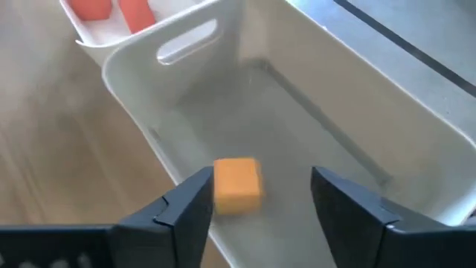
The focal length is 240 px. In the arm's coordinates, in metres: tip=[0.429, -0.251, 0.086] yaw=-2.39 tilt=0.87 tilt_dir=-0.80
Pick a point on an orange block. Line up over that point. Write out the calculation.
Orange block: at (236, 171)
Where the gripper would land: (257, 216)
Offset right in the image ≈ -0.015 m
Offset up in the image ≈ 0.024 m
Image right, in the arm's axes = (cos(yaw), sin(yaw)) = (cos(-2.39), sin(-2.39)) = (-0.731, -0.683)
Image up, in the arm's axes = (-sin(yaw), cos(yaw)) = (0.683, -0.731)
Move = offset right × image right + offset up × image up = -0.015 × (-0.731, -0.683) + 0.024 × (0.683, -0.731) = (0.027, -0.007) m
Target = tip + move = (0.429, -0.251) + (0.027, -0.007) = (0.456, -0.258) m
Distance to move = √(0.027² + (-0.007)²) = 0.028 m
Lined up before moving (within 0.02 m)? 0.028 ≥ 0.02, so no
